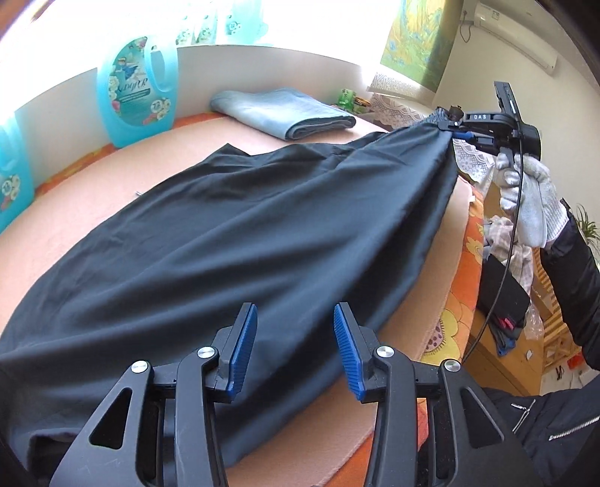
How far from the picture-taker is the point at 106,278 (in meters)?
0.147

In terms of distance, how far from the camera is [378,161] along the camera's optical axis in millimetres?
256

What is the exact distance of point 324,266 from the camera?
174 millimetres

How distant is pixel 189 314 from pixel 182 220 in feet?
0.335

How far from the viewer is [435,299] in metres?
0.205

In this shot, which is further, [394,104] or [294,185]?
[394,104]

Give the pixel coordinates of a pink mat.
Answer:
[75, 210]

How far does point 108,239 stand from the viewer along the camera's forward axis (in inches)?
6.78

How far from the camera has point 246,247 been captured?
17.9cm

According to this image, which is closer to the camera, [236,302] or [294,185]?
[236,302]

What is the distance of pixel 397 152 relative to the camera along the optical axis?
10.41 inches

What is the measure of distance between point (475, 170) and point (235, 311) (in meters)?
1.125

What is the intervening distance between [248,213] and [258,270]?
0.058 meters

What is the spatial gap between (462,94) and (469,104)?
106 millimetres

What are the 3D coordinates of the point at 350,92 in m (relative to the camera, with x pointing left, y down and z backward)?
(-0.206, -0.587, -0.713)

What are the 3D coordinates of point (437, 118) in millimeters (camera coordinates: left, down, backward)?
(-244, -223, -297)

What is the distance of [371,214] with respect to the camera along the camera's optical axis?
0.205 metres

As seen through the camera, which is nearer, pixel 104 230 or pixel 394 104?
pixel 104 230
